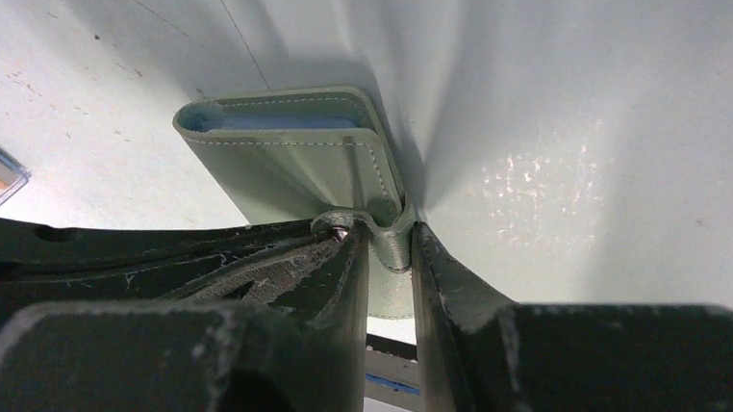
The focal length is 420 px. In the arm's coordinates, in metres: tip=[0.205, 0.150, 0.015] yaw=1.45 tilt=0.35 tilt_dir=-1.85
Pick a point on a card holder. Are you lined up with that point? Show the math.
Card holder: at (290, 146)
Spot straight below the gripper: (390, 230)
Offset right in the image ≈ -0.030 m
Offset up in the image ≈ 0.036 m
Image right, in the arm's axes = (cos(yaw), sin(yaw)) = (cos(1.45), sin(1.45)) = (0.121, 0.993)
Image up, in the arm's axes = (-sin(yaw), cos(yaw)) = (-0.993, 0.121)
Move = offset right × image right + offset up × image up = -0.030 × (0.121, 0.993) + 0.036 × (-0.993, 0.121) = (-0.039, -0.025) m
Target = tip + move = (0.205, 0.150) + (-0.039, -0.025) = (0.166, 0.125) m
Distance to move = √((-0.039)² + (-0.025)²) = 0.046 m
Lined up (within 0.02 m)? 0.046 ≥ 0.02, so no
